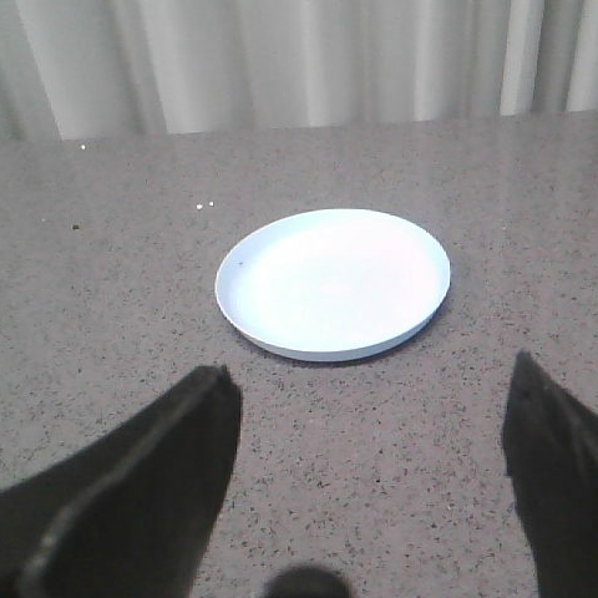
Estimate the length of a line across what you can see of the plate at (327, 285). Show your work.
Physical size ≈ 18.1 cm
Opposite edges: (216, 285), (449, 285)
Apparent size = 449 − 216 = 233 px
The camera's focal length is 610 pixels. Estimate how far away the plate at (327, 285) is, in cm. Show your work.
Depth = focal length × physical size ÷ apparent size = 610 × 18.1 ÷ 233 = 47.4 cm
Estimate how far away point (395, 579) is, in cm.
30.6
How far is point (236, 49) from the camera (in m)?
0.716
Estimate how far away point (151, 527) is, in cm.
8.2
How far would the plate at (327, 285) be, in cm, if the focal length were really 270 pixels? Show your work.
Depth = focal length × physical size ÷ apparent size = 270 × 18.1 ÷ 233 = 21.0 cm
